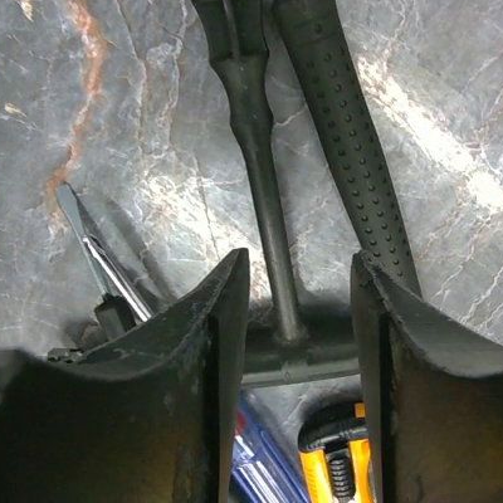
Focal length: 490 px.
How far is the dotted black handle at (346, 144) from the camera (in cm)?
16.6
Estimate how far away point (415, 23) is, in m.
0.17
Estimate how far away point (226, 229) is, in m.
0.20
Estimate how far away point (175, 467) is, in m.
0.07
